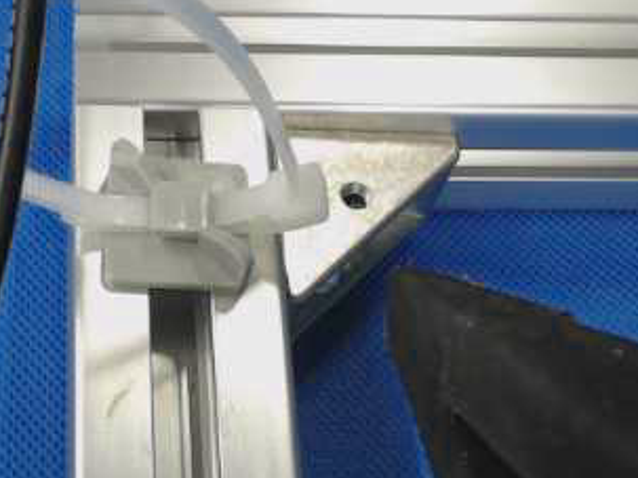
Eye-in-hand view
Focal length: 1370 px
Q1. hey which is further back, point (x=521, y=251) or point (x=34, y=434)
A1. Point (x=521, y=251).

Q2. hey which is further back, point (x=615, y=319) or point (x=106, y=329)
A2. Point (x=615, y=319).

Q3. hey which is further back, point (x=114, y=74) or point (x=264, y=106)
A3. Point (x=114, y=74).

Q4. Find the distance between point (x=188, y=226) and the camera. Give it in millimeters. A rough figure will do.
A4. 183 mm.

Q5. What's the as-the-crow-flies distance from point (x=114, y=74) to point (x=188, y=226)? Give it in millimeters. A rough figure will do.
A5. 33 mm.

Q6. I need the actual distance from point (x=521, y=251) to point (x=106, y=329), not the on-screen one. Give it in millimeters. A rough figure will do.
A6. 80 mm.

